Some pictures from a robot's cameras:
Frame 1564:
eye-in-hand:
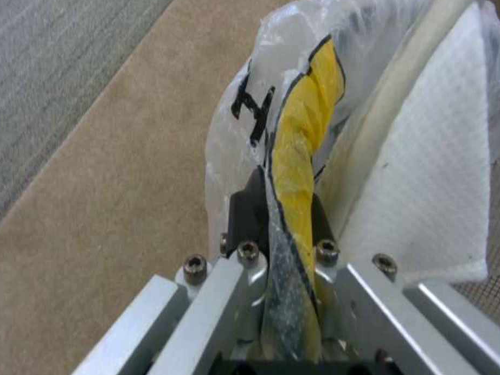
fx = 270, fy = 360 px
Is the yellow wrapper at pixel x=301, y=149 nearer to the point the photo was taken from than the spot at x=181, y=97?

yes

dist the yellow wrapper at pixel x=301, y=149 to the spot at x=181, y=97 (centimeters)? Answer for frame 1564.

49.1 cm

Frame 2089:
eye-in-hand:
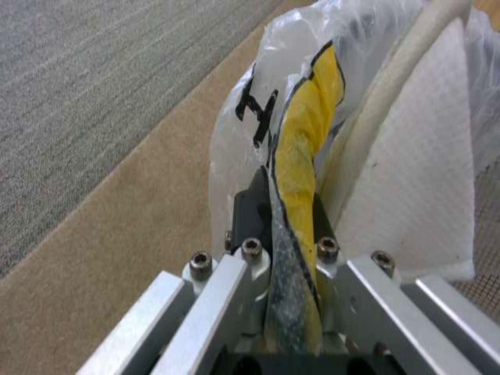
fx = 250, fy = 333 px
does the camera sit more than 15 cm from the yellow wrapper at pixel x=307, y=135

no

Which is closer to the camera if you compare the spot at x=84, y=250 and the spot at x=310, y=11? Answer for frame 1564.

the spot at x=310, y=11

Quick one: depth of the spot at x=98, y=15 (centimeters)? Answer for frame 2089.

70.0 cm

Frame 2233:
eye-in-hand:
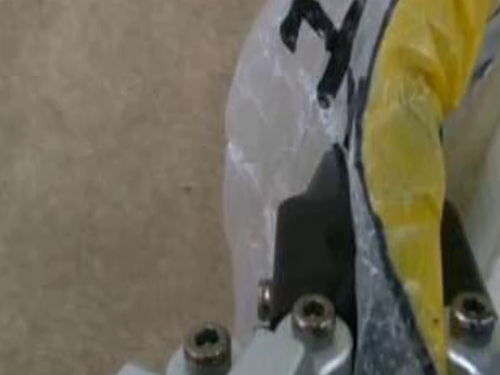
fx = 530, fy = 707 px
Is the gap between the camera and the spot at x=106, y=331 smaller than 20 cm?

no

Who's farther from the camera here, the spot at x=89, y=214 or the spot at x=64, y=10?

the spot at x=64, y=10

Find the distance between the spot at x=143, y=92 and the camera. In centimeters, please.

54.2 cm

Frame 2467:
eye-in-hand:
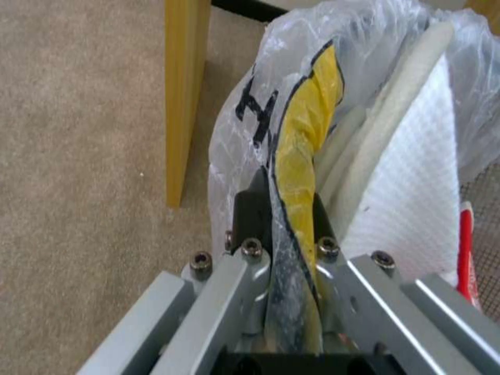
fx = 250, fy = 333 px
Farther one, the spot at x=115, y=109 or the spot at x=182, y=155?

the spot at x=115, y=109

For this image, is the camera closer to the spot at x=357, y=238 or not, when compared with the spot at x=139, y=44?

yes

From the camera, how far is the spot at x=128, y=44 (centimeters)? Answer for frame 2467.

68.6 cm

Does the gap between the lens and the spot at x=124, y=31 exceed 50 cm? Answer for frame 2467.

yes

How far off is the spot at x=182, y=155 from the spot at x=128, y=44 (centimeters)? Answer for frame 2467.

42.3 cm

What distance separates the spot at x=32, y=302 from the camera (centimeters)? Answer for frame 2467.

35.3 cm

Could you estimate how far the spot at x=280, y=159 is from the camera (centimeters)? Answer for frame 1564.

10.9 cm

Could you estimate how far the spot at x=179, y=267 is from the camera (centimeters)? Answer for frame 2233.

46.1 cm

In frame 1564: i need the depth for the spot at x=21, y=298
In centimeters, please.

37.1 cm

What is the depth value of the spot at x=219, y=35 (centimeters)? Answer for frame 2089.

81.1 cm

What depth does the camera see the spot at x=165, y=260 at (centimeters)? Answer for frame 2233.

46.2 cm

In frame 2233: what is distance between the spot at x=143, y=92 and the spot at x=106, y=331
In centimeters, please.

19.0 cm

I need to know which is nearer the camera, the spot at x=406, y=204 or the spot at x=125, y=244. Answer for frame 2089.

the spot at x=406, y=204

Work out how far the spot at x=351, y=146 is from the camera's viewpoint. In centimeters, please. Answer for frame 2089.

14.2 cm

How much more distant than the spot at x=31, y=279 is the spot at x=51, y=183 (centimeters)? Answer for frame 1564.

6.4 cm

